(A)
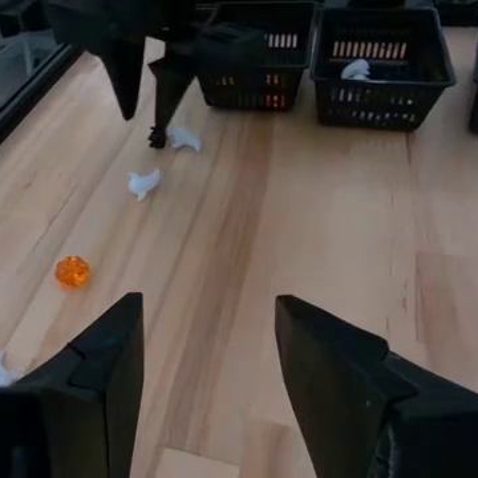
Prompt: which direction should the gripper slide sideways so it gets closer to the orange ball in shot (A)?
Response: Left

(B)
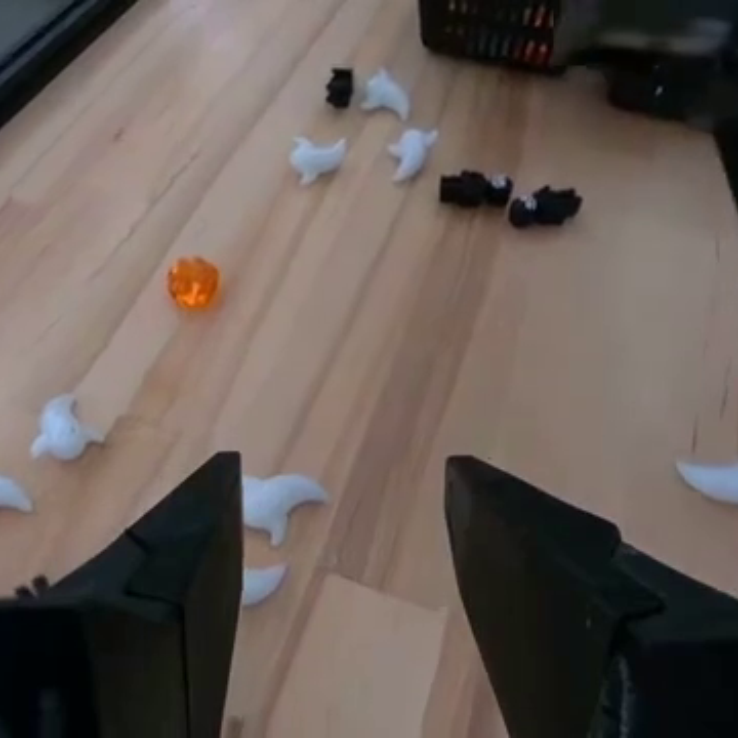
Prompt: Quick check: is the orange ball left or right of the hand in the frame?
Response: Left

